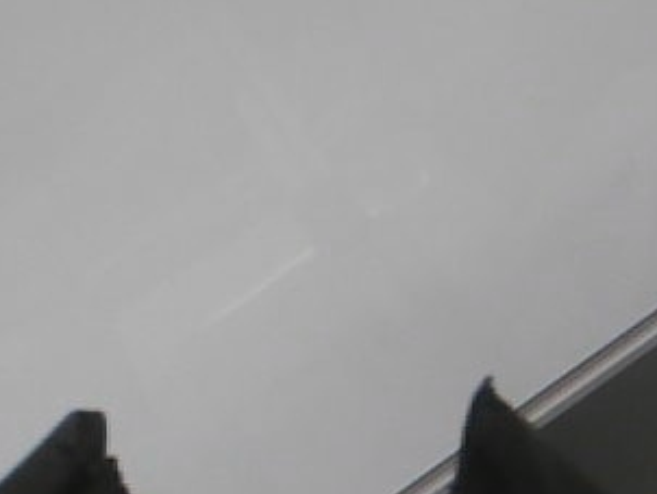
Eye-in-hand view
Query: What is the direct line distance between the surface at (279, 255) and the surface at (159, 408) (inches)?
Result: 2.8 inches
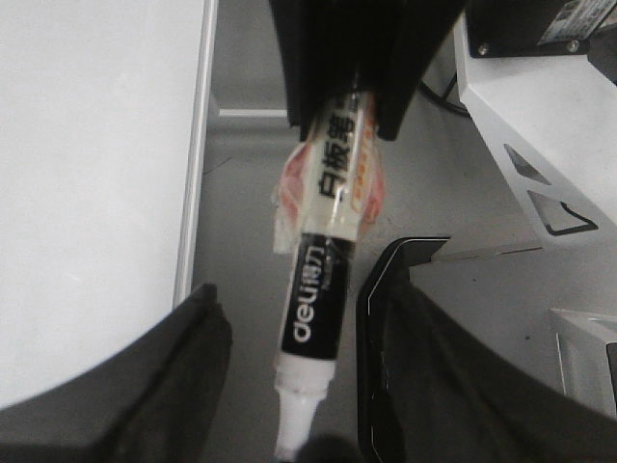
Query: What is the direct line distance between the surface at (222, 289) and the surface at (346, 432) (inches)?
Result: 16.6 inches
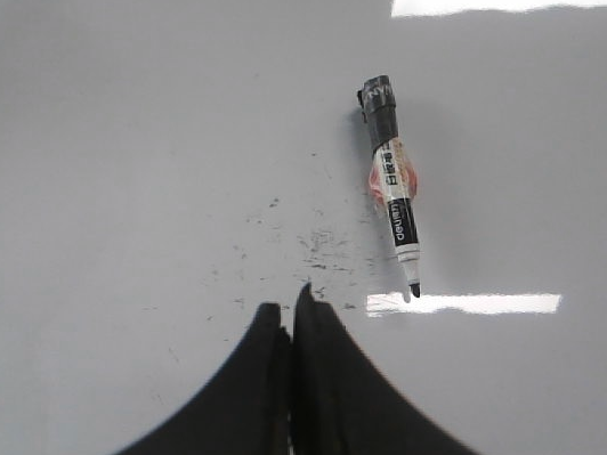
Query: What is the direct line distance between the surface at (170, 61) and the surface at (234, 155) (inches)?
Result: 3.3 inches
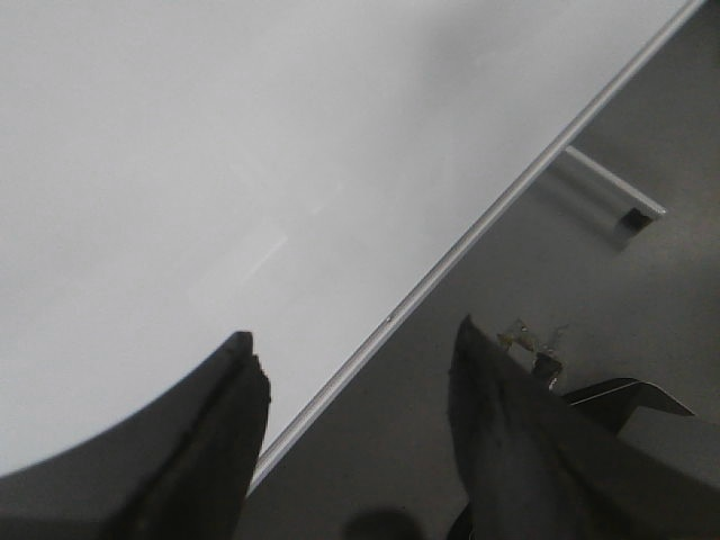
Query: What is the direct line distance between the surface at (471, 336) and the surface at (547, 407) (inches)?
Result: 1.2 inches
